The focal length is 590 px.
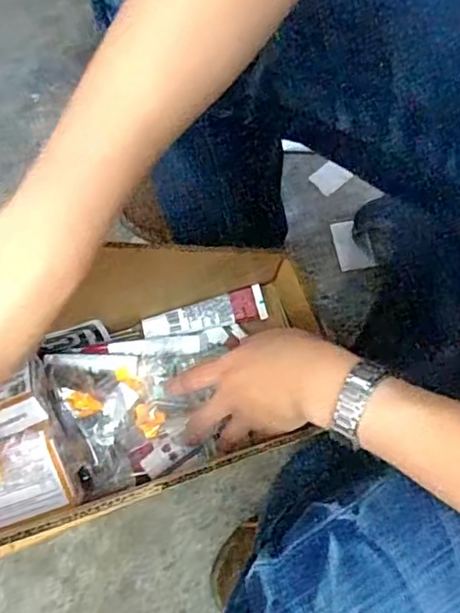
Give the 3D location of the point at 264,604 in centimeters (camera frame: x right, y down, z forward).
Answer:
(1.7, 15.4, 30.3)

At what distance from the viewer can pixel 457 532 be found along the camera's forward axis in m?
0.312

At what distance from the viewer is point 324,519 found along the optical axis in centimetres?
34.2

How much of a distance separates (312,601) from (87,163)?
0.238m

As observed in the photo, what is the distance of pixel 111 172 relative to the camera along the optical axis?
27.8 cm

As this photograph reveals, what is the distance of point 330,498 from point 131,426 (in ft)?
0.668

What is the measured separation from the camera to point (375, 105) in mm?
459

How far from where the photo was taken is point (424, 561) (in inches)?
11.79

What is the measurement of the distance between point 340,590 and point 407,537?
0.155 feet

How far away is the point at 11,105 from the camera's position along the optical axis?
850 millimetres

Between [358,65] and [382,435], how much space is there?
0.918 ft

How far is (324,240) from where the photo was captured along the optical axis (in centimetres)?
82.2

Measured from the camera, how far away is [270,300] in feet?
1.815

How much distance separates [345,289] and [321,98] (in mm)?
373

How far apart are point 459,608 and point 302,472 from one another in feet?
0.436

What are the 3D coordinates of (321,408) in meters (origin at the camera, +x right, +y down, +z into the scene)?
(0.054, 0.062, 0.358)

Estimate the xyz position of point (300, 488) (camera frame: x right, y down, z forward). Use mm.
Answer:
(45, 120, 388)

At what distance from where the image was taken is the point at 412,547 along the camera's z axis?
30.7 centimetres
